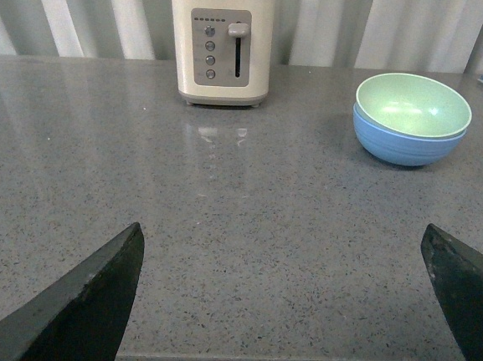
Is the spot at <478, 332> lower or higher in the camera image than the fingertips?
Lower.
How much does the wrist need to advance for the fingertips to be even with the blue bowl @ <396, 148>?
26.4cm.
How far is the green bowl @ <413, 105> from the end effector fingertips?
43.2cm.
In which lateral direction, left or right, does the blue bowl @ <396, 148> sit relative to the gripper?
Right.
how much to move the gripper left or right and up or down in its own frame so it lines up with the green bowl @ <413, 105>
Right: 21.9cm and down: 8.9cm.
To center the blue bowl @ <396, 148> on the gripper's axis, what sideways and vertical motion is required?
Right: 16.2cm and down: 10.5cm.
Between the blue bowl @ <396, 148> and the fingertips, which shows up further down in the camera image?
The fingertips.
